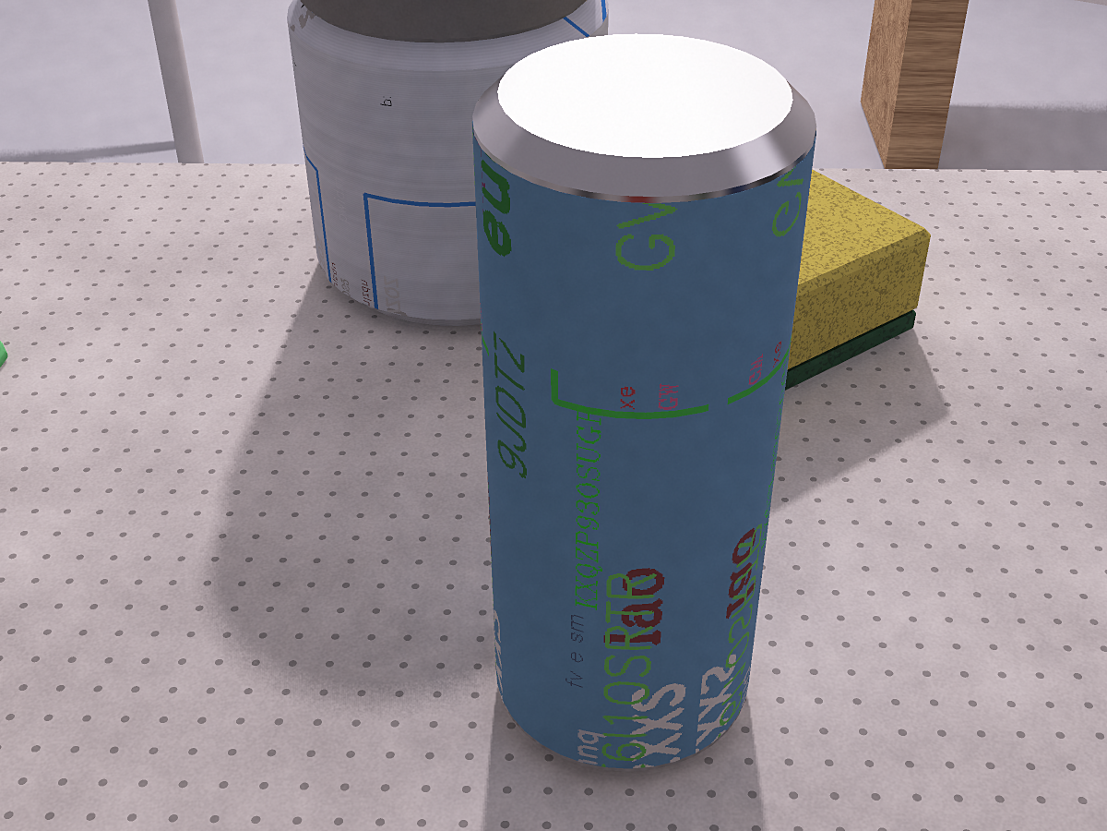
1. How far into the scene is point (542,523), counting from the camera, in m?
0.23
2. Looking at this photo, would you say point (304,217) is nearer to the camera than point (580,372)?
No
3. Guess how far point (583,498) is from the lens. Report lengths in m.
0.23
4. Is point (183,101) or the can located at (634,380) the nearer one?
can located at (634,380)
